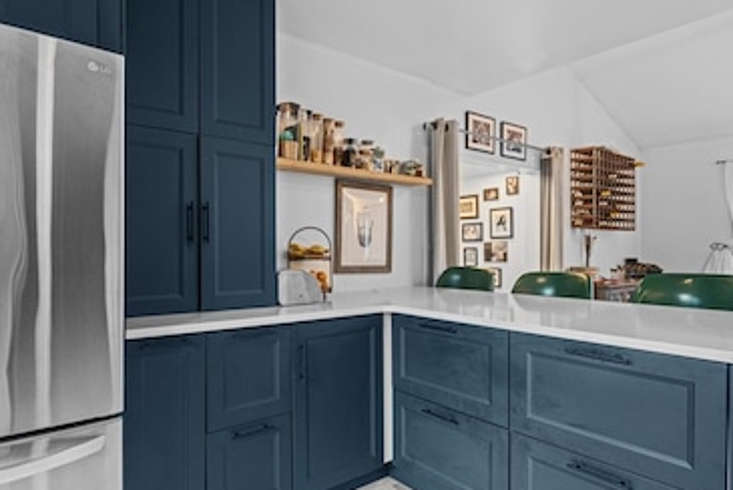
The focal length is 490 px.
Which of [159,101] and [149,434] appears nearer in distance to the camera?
[149,434]

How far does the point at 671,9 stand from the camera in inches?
119

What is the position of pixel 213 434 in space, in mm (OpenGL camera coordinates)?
(-621, -756, -1863)

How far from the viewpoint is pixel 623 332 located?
176 centimetres

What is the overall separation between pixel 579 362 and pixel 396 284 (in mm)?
1967

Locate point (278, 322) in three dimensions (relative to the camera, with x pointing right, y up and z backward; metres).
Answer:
(-0.39, -0.33, -2.05)

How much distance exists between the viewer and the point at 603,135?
6327mm

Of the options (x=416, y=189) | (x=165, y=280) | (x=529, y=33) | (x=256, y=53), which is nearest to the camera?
(x=165, y=280)

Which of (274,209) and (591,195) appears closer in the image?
(274,209)

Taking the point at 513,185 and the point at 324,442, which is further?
the point at 513,185

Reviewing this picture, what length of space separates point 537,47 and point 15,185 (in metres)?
3.24

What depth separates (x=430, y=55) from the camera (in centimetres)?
348

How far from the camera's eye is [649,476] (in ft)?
5.46

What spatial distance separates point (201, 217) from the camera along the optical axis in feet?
7.16

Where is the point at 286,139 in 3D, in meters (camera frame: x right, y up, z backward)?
(-0.49, 0.61, -2.79)

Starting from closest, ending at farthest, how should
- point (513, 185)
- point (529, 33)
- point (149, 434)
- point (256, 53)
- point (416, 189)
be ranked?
point (149, 434), point (256, 53), point (529, 33), point (416, 189), point (513, 185)

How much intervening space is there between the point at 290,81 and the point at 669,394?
2.50 m

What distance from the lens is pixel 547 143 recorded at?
5.47 metres

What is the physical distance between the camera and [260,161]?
2.44m

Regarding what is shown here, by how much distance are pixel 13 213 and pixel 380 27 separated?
2466 mm

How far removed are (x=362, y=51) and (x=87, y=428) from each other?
288 centimetres

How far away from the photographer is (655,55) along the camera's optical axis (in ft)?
17.9

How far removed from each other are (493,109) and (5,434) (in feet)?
14.7
